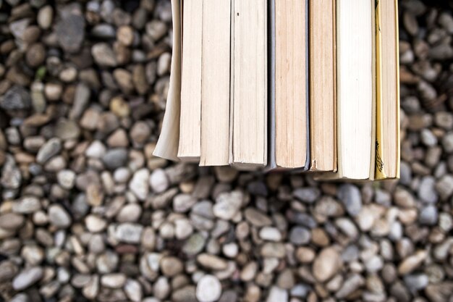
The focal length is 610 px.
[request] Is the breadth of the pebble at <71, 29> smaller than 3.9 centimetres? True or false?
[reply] true
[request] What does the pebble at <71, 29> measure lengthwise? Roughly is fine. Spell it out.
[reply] four centimetres
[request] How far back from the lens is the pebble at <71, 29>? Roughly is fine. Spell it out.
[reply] fifty-four centimetres
